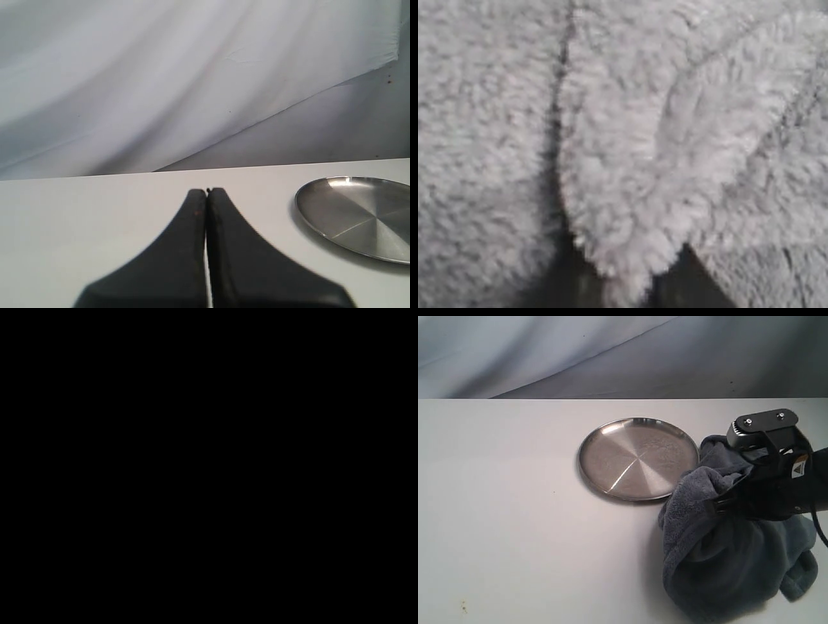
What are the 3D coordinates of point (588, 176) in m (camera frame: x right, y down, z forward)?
(-0.005, 0.003, 0.110)

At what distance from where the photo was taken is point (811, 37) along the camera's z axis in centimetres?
13.3

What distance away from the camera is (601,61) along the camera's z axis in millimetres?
118

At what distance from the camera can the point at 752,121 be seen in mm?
120

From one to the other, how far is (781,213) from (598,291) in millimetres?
39

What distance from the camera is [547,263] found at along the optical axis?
0.11 m

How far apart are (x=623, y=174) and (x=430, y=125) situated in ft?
0.10

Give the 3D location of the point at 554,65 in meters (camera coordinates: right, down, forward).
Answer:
(-0.011, -0.015, 0.119)

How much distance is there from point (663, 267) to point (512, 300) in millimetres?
25

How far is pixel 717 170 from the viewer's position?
0.375ft

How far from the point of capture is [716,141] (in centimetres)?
11.7

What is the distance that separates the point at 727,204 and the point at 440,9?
2.31 inches

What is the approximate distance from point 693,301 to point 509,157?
39mm

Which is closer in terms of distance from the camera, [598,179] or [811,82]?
[598,179]

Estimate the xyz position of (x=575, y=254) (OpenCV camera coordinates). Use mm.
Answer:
(-7, 15, 105)

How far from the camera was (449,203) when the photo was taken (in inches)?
4.41

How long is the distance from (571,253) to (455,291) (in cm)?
2.0

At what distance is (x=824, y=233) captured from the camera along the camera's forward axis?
12.5cm

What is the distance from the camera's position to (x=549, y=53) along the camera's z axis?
0.393 feet
